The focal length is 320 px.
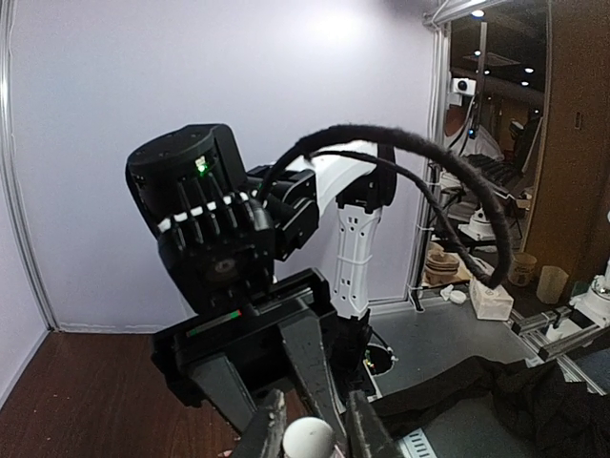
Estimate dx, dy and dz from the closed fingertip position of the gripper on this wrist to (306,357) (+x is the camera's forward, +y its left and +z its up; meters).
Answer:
(0.042, 0.004, 0.001)

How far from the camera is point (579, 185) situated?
77.53 inches

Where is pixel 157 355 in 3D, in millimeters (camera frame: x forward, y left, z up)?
(139, 77, -57)

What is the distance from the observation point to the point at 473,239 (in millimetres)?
1248

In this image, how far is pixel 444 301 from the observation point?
0.844 meters

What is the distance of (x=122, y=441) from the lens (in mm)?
405

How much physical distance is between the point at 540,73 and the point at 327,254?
4.133m

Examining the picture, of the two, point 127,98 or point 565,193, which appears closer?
point 127,98

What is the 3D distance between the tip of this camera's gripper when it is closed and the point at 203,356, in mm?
64

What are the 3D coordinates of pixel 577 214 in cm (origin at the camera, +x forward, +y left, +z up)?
(199.9, -213.6, 19.9)

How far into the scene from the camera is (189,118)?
591 mm

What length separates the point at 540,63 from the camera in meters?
2.821

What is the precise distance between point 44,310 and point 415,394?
92.0 cm

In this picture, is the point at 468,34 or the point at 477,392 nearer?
the point at 477,392

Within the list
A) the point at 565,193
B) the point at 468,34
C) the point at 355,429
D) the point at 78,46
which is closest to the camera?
the point at 355,429

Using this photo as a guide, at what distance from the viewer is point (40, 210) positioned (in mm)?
581

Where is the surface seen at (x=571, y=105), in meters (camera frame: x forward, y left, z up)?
(1.934, -2.160, 1.116)

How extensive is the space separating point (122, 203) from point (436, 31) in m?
0.809

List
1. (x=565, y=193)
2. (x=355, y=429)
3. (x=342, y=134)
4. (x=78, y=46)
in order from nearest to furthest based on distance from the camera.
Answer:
1. (x=355, y=429)
2. (x=342, y=134)
3. (x=78, y=46)
4. (x=565, y=193)

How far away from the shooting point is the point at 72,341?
0.615m

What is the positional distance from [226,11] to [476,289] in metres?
0.907

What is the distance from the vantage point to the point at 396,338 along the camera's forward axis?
0.707m

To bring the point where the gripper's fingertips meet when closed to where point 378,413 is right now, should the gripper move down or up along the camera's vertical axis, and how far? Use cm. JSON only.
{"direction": "down", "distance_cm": 22.9}

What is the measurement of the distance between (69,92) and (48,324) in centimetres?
60.6

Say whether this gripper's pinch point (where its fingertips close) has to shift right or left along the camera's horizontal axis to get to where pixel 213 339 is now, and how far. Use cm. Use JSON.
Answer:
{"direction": "left", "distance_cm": 4.8}

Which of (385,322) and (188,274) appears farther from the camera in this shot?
(385,322)
